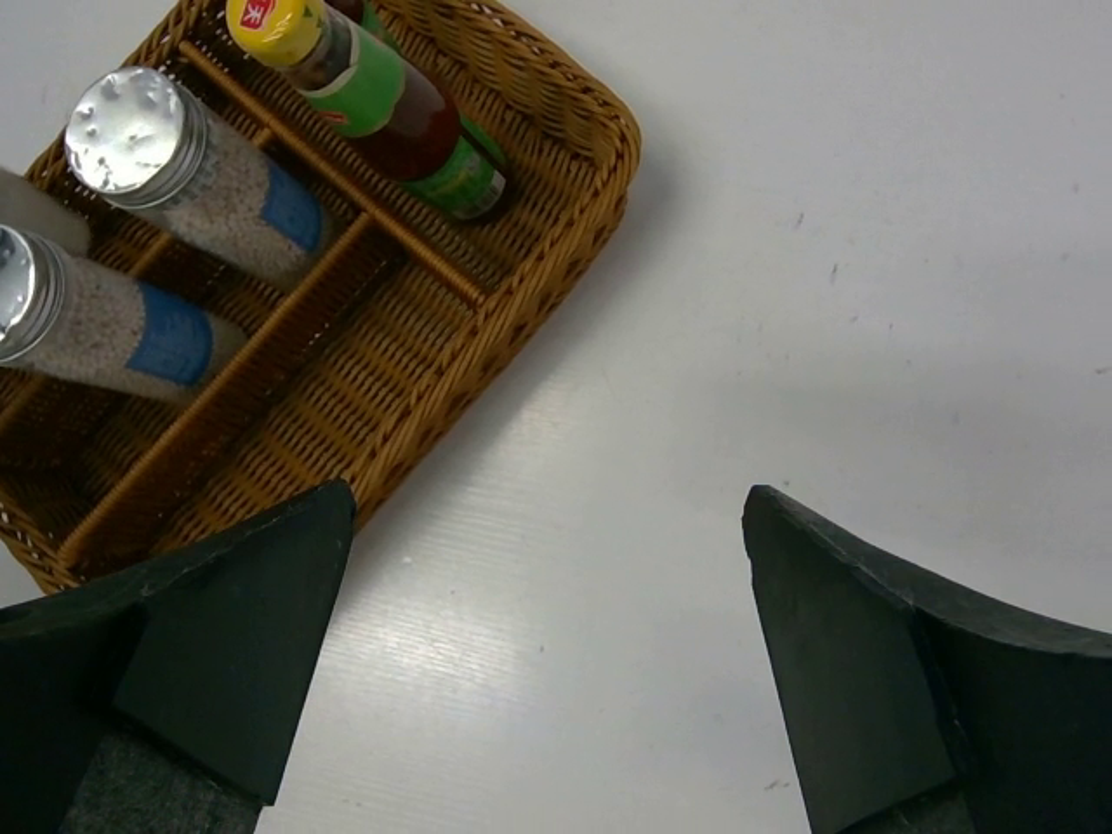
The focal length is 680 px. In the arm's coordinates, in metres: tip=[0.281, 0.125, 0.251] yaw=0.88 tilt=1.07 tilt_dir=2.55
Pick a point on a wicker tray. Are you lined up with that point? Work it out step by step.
Wicker tray: pixel (360, 365)
Where the gripper would land if lowered vertically: (638, 523)
Offset right in the image ≈ -0.164 m
Offset up in the image ≈ 0.094 m
Image right, in the arm's axes = (cos(yaw), sin(yaw)) = (cos(0.88), sin(0.88)) = (0.637, 0.771)
Image up, in the arm's axes = (-sin(yaw), cos(yaw)) = (-0.771, 0.637)
Move = offset right · image right + offset up · image up = -0.164 · (0.637, 0.771) + 0.094 · (-0.771, 0.637) = (-0.177, -0.067) m
Target = tip + move = (0.281, 0.125) + (-0.177, -0.067) = (0.104, 0.058) m
Length of the move = √((-0.177)² + (-0.067)²) = 0.189 m
Lined up (within 0.02 m)? 0.189 ≥ 0.02, so no
